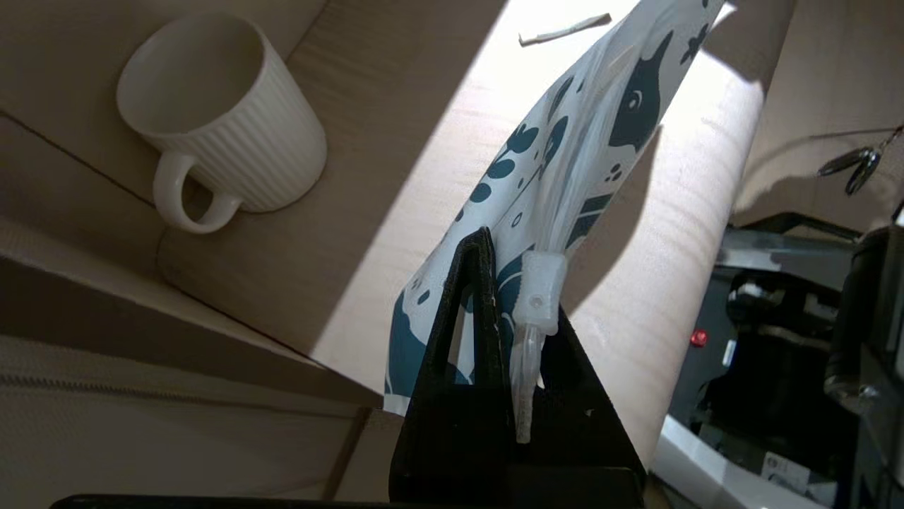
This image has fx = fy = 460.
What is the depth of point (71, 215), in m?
0.266
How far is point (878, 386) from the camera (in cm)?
35.1
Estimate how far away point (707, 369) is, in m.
0.740
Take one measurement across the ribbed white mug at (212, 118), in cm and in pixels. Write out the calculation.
True size ≈ 8.9 cm
Endpoints: (151, 143), (297, 86)
Size in the image = √((297 − 151)² + (143 − 86)²) = 157 px
